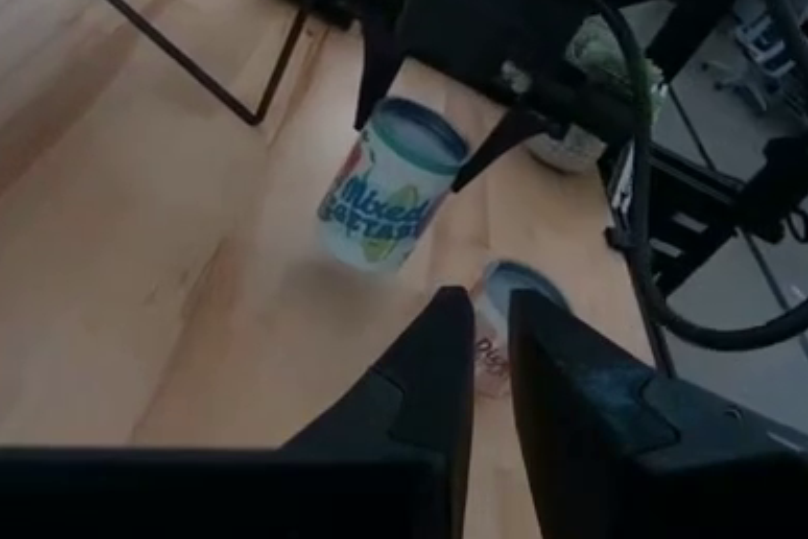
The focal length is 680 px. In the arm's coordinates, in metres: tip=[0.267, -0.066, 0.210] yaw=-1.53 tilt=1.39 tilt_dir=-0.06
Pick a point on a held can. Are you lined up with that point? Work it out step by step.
Held can: at (385, 186)
Where the gripper would land if lowered vertically: below the picture
Gap right in the picture ≈ 0.020 m
Gap up in the picture ≈ 0.232 m
Picture right, in the arm's axes = (cos(yaw), sin(yaw)) = (cos(-1.53), sin(-1.53)) = (0.041, -0.999)
Picture up, in the arm's axes = (-sin(yaw), cos(yaw)) = (0.999, 0.041)
Move = gap right * picture right + gap up * picture up = 0.020 * (0.041, -0.999) + 0.232 * (0.999, 0.041) = (0.233, -0.010) m
New position = tip + move = (0.267, -0.066) + (0.233, -0.010) = (0.500, -0.076) m
Distance to move = sqrt(0.233^2 + (-0.010)^2) = 0.233 m
Lined up (within 0.02 m)? 0.233 >= 0.02, so no
